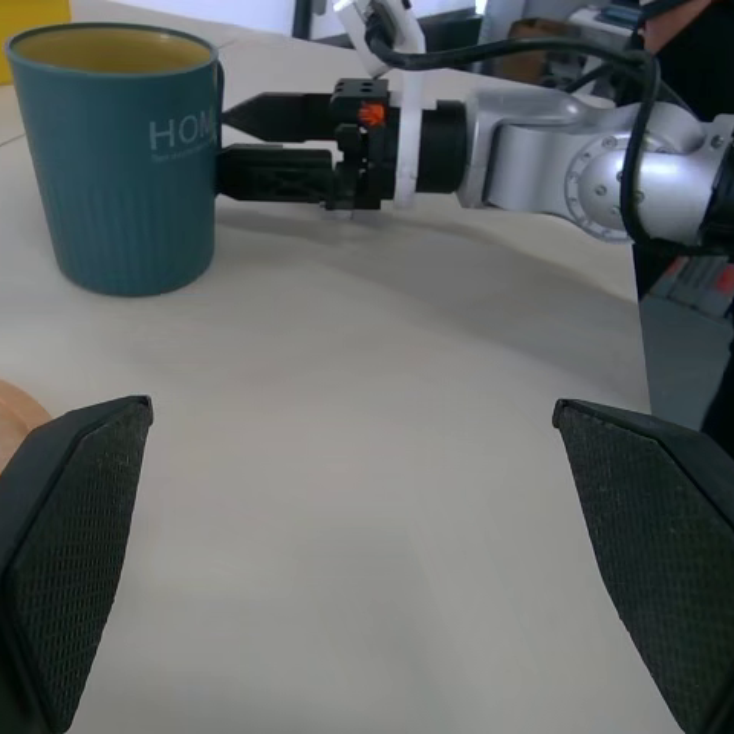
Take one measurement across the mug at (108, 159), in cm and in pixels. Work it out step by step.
Actual size ≈ 7.2 cm
Endpoints: (32, 159), (214, 159)
Size in the image = 214 − 32 = 182 px
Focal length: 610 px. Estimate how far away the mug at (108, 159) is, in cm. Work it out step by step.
Distance = focal length × actual size ÷ size in the image = 610 × 7.2 ÷ 182 = 24.1 cm
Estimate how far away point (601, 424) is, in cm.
8.8
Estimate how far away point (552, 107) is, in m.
0.292
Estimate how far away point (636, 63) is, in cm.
25.9
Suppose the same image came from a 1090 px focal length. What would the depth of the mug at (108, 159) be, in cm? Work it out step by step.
Distance = focal length × actual size ÷ size in the image = 1090 × 7.2 ÷ 182 = 43.1 cm
